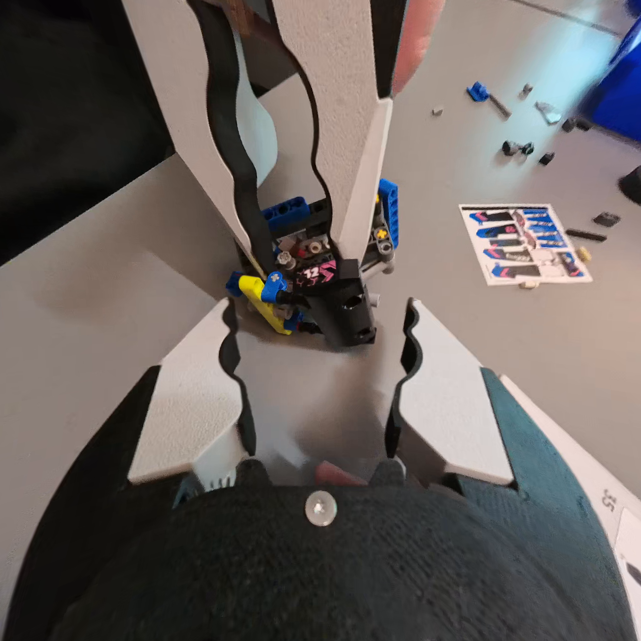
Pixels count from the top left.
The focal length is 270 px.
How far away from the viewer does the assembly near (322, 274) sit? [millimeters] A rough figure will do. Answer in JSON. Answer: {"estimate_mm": 106}
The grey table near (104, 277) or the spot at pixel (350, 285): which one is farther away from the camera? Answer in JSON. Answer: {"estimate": "grey table near (104, 277)"}
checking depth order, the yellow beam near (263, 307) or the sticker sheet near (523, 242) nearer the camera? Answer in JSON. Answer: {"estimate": "yellow beam"}
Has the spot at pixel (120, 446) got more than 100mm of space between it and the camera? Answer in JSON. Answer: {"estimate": false}
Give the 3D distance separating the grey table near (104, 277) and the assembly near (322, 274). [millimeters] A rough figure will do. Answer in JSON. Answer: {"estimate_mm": 160}
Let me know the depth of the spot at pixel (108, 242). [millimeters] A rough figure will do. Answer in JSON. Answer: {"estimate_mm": 189}
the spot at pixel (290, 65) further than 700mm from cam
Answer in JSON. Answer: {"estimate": false}
